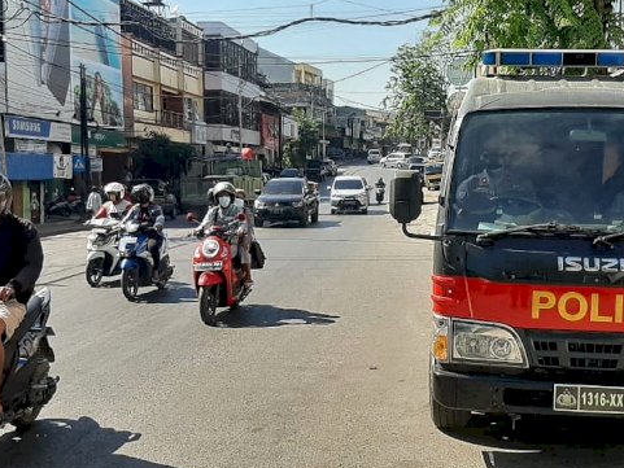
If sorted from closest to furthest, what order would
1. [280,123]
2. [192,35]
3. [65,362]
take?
[65,362]
[192,35]
[280,123]

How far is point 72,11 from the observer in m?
36.8

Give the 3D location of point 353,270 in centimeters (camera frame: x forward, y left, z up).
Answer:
(1489, -77, -67)

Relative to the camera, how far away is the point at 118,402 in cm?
613

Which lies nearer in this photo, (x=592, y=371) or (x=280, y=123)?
(x=592, y=371)

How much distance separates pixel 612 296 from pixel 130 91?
41359 millimetres

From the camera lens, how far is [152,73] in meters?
46.7

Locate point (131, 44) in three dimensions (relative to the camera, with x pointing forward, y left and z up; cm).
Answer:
(4376, 981, 1031)

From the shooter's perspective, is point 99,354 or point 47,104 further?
point 47,104

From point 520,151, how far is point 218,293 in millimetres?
5505

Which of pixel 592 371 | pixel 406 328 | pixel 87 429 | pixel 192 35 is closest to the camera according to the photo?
pixel 592 371

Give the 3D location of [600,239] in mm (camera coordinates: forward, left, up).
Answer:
(4396, -1572, -28)

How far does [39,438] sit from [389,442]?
90.0 inches

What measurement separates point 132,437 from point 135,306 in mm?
5692

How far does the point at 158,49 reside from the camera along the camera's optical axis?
156 feet

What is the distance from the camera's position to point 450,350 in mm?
4535

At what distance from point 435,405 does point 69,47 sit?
34.5 metres

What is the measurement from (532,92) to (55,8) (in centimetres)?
3356

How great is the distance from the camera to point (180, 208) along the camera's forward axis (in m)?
35.9

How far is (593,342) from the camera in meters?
4.35

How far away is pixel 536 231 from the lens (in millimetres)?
4505

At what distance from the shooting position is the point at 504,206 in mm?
4852

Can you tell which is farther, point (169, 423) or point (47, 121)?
point (47, 121)
